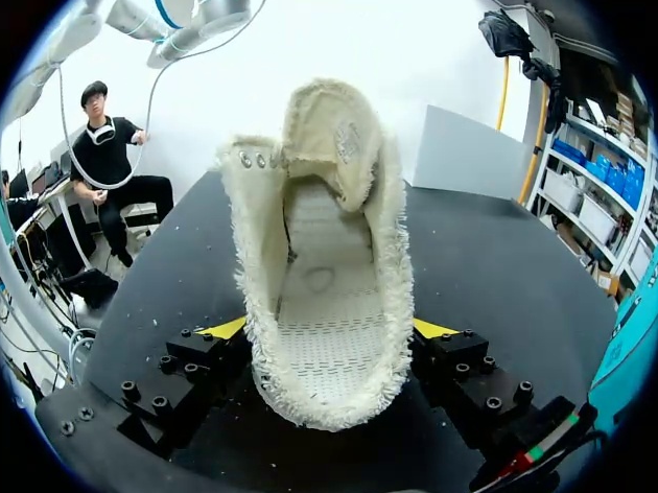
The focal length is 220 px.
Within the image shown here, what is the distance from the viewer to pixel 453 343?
2.61 inches

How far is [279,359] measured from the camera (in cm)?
6.5

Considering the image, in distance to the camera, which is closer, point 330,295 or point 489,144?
point 330,295

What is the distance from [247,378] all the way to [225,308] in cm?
5.2

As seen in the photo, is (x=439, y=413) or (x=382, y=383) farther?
(x=439, y=413)

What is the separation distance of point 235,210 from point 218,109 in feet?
4.96

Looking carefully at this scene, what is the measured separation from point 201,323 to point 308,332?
0.243 ft

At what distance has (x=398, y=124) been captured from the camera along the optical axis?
35.3 cm

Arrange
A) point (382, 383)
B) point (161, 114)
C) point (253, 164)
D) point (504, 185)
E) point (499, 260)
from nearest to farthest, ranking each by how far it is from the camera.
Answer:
point (382, 383) < point (253, 164) < point (499, 260) < point (504, 185) < point (161, 114)

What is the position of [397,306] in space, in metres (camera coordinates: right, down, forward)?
(0.027, 0.024, 0.083)

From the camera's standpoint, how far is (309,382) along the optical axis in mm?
79

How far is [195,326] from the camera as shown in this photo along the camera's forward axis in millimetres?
115

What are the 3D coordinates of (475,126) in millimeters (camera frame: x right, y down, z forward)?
(251, -203, 274)

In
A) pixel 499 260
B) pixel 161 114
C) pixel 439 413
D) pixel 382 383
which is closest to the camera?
pixel 382 383

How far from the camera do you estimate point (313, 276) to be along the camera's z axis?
13.7 cm

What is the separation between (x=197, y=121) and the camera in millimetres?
1131

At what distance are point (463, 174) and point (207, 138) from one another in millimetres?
1537

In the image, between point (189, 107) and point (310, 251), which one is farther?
point (189, 107)

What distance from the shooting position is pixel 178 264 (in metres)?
0.16

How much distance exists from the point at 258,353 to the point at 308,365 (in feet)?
0.10

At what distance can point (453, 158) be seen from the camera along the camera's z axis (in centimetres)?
31.0

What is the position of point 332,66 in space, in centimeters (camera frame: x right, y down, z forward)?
(2.2, -113.8, 105.4)

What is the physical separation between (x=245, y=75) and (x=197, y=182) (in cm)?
122.4
